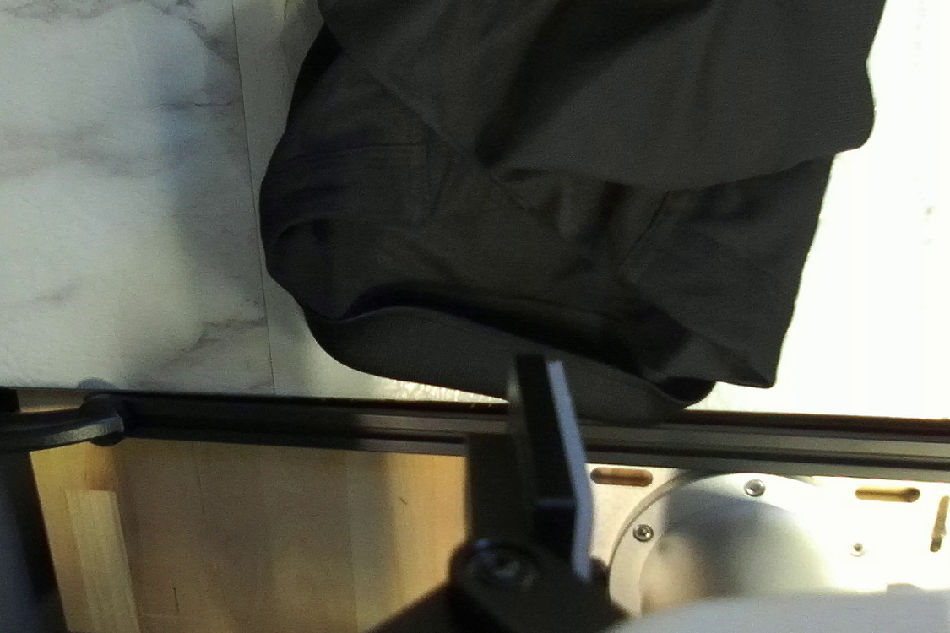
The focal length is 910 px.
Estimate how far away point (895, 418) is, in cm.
39.8
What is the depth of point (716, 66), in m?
0.319
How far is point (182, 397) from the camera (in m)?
0.460
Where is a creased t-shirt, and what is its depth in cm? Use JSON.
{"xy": [583, 101], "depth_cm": 33.1}
